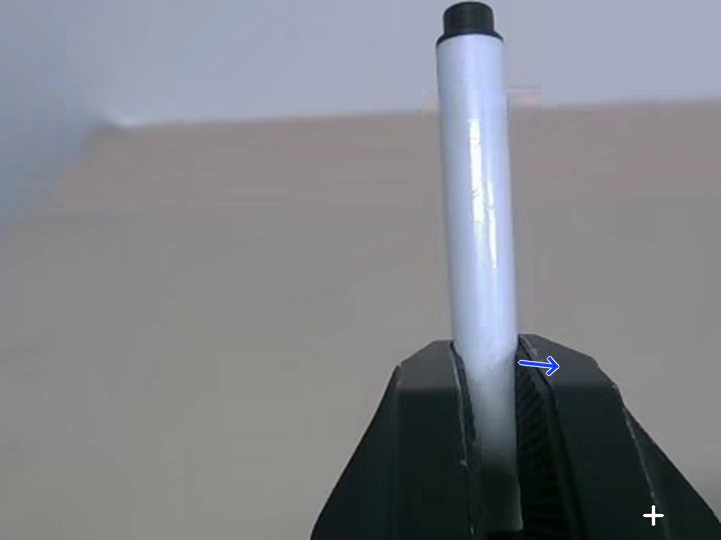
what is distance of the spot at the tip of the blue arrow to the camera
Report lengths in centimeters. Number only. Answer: 8.1
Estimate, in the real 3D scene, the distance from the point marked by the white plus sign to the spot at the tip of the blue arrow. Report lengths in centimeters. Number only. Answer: 2.4
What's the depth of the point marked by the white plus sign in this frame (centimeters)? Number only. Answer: 5.9
